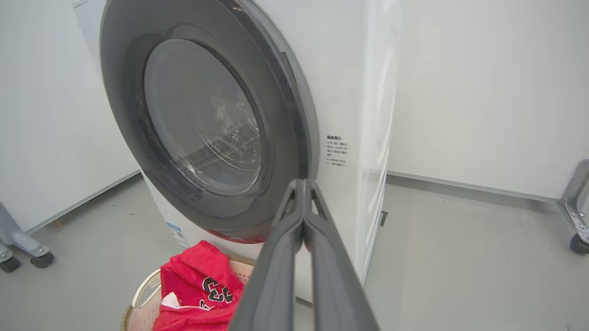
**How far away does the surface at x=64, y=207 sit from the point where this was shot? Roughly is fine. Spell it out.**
ninety-six centimetres

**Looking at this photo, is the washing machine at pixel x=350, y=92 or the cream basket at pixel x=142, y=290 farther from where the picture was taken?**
the cream basket

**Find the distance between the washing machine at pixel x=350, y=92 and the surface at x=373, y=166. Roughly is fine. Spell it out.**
seventeen centimetres

